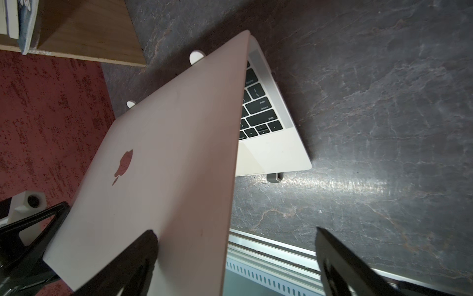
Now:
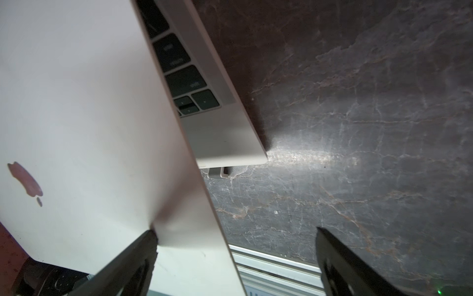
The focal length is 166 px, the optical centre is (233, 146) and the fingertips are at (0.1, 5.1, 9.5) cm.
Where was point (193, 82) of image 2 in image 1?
[270, 117]
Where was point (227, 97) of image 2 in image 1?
[288, 124]
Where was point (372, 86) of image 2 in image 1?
[386, 114]
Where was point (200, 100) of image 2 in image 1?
[272, 126]
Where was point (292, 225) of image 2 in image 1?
[335, 223]
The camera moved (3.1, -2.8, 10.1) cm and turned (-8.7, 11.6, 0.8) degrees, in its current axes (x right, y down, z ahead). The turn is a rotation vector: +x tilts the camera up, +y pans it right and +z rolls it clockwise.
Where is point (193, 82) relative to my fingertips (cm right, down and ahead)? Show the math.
Same point in image 1: (270, 117)
Lens distortion: small
Corrected for the turn = (270, 117) rotated by (8.7, -11.6, -0.8) degrees = (236, 91)
Disparity in x = 236 - 193 = 43 px
Pixels from centre = 236 - 233 = 3 px
Depth = (focal length * move right - pixels from centre * move ahead) / disparity = (166 * 3.1 - 3 * 10.1) / 43 = (514.6 - 30.3) / 43 = 484.3 / 43 = 11.3 cm
Right of the camera ~ -2.7 cm
Down from the camera ~ -4.0 cm
Offset = (right, down, depth) - fingertips = (-2.7, -4.0, 11.3) - (0.1, 5.1, 9.5) = (-2.8, -9.1, 1.8) cm
Between the fingers? no
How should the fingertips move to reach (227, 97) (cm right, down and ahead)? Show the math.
Same point in image 1: (288, 124)
Lens distortion: small
Corrected for the turn = (288, 124) rotated by (8.7, -11.6, -0.8) degrees = (253, 99)
Disparity in x = 253 - 227 = 26 px
Pixels from centre = 253 - 233 = 20 px
Depth = (focal length * move right - pixels from centre * move ahead) / disparity = (166 * 3.1 - 20 * 10.1) / 26 = (514.6 - 202) / 26 = 312.6 / 26 = 12.0 cm
Right of the camera ~ -0.5 cm
Down from the camera ~ -3.3 cm
Offset = (right, down, depth) - fingertips = (-0.5, -3.3, 12.0) - (0.1, 5.1, 9.5) = (-0.6, -8.4, 2.5) cm
Between the fingers? no
